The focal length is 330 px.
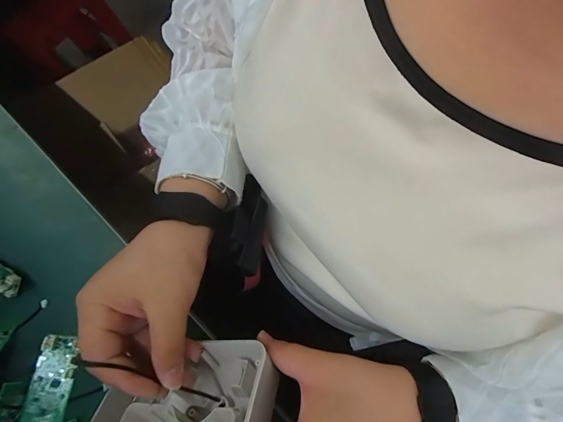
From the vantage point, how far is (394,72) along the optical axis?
16.4 centimetres

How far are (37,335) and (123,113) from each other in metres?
0.694

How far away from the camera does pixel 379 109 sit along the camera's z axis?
0.182 m

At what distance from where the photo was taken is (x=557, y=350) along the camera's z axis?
0.171m

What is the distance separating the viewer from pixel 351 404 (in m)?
0.223

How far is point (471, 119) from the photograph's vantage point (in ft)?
0.487

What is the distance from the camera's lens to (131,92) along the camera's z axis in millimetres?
900

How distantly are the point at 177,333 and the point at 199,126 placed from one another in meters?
0.174

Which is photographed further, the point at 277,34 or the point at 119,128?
the point at 119,128

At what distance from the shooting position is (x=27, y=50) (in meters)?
0.880

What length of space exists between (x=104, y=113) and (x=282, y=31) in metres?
0.808

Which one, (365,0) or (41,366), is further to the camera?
(41,366)

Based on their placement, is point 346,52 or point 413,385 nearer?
point 346,52

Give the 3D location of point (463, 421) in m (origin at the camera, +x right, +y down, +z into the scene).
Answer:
(0.124, 0.143, 0.216)

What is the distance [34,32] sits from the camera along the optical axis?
0.873 meters

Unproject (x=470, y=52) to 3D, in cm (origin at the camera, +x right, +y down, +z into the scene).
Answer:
(8.0, -6.7, 13.4)

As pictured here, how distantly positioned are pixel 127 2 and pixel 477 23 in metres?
1.793

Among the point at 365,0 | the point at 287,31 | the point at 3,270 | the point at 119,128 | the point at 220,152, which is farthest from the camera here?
the point at 119,128

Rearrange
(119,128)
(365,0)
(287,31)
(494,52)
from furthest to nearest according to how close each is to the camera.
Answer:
(119,128)
(287,31)
(365,0)
(494,52)

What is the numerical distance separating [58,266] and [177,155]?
19.1cm

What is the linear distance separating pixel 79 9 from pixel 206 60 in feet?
3.029

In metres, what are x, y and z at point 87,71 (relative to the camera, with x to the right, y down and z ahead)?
(-0.467, -0.340, 0.845)

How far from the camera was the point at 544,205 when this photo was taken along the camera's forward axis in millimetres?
144
